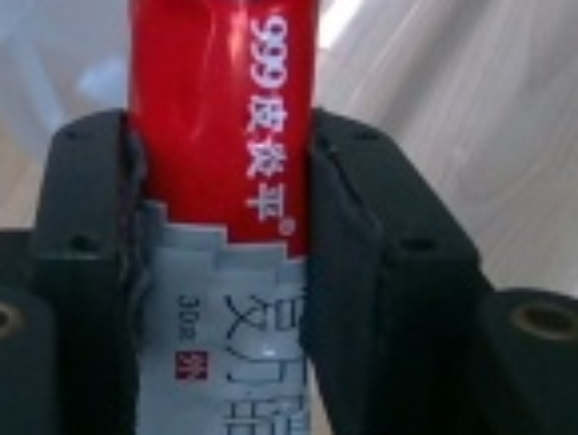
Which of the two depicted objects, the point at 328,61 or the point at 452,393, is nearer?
the point at 452,393

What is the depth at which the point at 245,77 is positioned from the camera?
0.094 m

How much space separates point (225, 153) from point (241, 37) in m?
0.013

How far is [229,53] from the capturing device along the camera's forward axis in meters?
0.093

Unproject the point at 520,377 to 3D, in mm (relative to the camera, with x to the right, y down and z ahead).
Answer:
(17, 12, 71)

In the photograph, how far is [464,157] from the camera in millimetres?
294

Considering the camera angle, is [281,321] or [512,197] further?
[512,197]

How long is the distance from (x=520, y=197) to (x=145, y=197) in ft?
0.688

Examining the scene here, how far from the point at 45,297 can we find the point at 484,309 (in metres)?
0.038

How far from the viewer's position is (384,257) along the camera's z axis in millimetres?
81

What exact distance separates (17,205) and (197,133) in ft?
0.704

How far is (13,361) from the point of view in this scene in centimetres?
6.6

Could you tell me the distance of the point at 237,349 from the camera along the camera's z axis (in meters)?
0.100

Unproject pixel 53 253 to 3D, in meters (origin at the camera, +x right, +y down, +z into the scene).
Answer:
(-0.021, 0.003, 0.075)

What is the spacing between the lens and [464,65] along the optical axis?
0.298m

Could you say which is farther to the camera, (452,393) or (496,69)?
(496,69)

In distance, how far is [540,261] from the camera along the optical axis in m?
0.289

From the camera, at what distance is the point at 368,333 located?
84 millimetres

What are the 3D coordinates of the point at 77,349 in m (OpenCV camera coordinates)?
(-0.019, 0.012, 0.077)
